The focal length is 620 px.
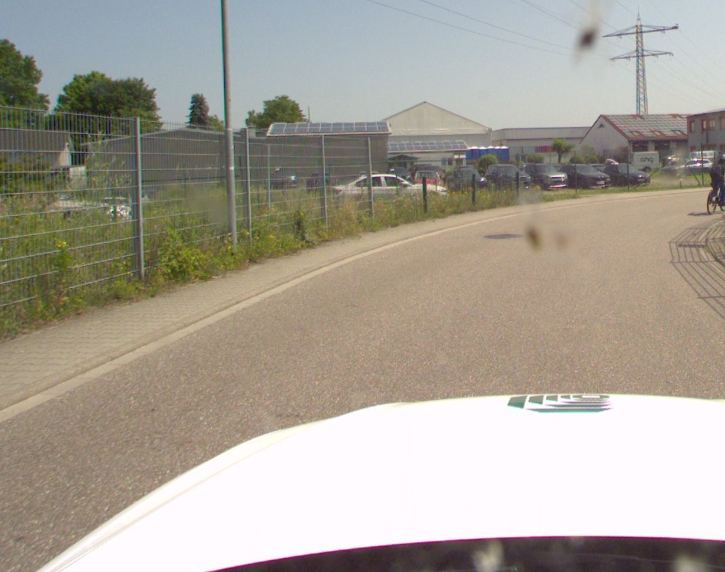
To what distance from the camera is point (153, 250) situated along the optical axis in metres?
8.66

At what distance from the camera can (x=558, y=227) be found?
14.0 meters

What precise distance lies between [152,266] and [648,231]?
9.31 meters

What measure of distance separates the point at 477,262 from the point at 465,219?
6962 millimetres

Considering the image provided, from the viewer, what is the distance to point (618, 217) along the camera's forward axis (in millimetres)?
15713

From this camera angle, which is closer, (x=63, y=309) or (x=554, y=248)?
(x=63, y=309)

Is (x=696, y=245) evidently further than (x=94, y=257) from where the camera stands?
Yes

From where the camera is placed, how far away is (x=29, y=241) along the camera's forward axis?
7.89 m

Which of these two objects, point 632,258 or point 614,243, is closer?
point 632,258

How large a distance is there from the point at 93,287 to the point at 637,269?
259 inches

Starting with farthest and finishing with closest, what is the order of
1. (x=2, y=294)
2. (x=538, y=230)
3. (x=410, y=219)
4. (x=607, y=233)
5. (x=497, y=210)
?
(x=497, y=210) > (x=410, y=219) > (x=538, y=230) > (x=607, y=233) > (x=2, y=294)

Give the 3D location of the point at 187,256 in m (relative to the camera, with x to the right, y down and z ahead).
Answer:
(-2.15, -0.45, 9.29)

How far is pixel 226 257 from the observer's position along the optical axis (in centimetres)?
1002

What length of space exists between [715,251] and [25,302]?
9.01 m

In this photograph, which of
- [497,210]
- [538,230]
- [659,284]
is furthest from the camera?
[497,210]

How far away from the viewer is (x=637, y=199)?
21.3 meters

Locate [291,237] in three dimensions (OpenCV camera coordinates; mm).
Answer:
(-1117, -839, 11620)

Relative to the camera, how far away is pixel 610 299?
661 centimetres

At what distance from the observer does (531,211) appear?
718 inches

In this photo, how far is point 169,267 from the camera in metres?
9.12

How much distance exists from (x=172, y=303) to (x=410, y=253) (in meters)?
4.31

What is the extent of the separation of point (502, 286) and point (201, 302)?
339 cm

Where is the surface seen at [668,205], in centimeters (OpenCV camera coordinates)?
(985, -235, 1870)
